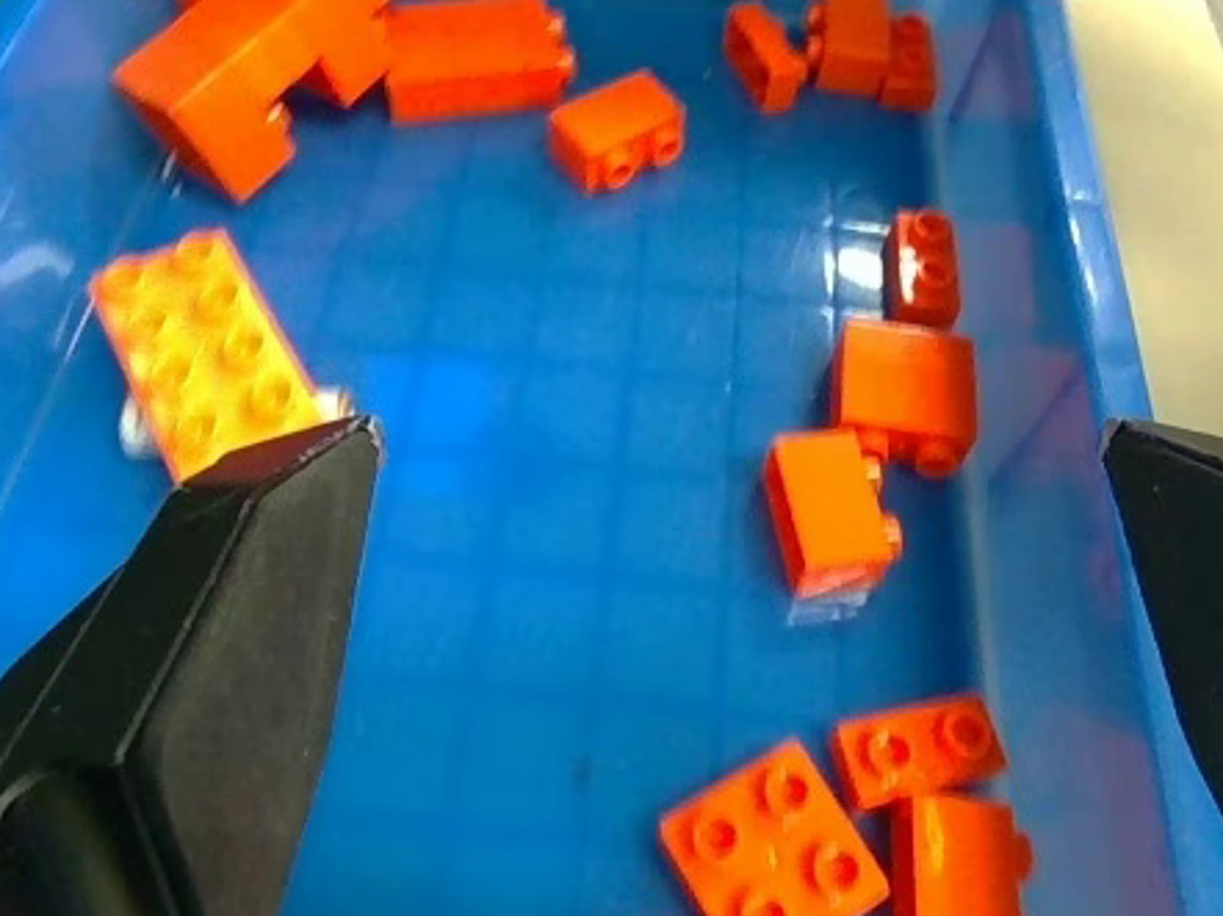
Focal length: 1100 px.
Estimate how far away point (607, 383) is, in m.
0.245
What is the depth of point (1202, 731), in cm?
8.4
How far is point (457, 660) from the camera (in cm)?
20.7
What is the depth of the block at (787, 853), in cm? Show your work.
Real size: about 2.9 cm
Edge pixels: (700, 907), (846, 817)
Size in the image = sqrt((846 - 700)^2 + (907 - 817)^2) = 172 px
Distance = focal length * real size / size in the image = 1100 * 2.9 / 172 = 18.5 cm
